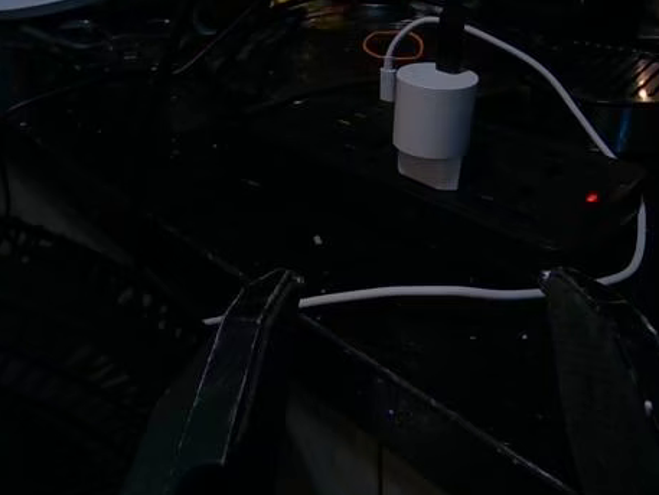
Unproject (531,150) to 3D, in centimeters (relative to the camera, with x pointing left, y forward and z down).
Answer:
(-9.1, 25.7, -4.4)

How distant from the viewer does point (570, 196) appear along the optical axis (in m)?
0.224

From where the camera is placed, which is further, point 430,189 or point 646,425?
point 430,189

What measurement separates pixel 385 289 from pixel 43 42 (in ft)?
1.554

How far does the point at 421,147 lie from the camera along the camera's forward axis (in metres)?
0.227

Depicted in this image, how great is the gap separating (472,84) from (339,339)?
0.352ft

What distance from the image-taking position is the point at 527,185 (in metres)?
0.234

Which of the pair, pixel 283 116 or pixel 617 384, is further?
pixel 283 116

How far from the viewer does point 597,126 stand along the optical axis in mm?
315

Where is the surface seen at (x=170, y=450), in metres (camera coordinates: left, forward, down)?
(0.018, 0.070, 0.023)

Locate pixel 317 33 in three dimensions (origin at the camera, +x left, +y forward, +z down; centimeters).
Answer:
(1.0, 49.0, -18.0)

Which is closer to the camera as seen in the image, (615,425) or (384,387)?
(615,425)

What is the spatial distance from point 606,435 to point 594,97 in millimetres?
282

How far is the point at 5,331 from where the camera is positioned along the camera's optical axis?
26.4 cm

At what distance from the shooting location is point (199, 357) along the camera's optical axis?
0.083 metres

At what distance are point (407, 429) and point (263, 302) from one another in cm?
12.8

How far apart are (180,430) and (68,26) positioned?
2.078 feet

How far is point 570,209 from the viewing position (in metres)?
0.217

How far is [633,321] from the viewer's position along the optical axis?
0.269ft

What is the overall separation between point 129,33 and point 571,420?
0.557 m

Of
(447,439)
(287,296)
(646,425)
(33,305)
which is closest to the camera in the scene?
(646,425)

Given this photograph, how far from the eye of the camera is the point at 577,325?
0.092m

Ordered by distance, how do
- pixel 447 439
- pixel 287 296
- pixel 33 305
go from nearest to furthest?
pixel 287 296, pixel 447 439, pixel 33 305
